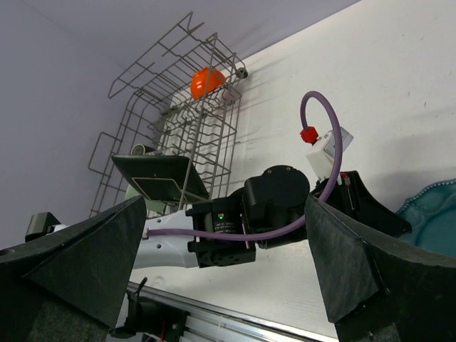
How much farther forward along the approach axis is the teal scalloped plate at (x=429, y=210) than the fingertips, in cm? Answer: 12.5 cm
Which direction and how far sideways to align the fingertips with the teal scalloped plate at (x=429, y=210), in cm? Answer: right: 28.0 cm
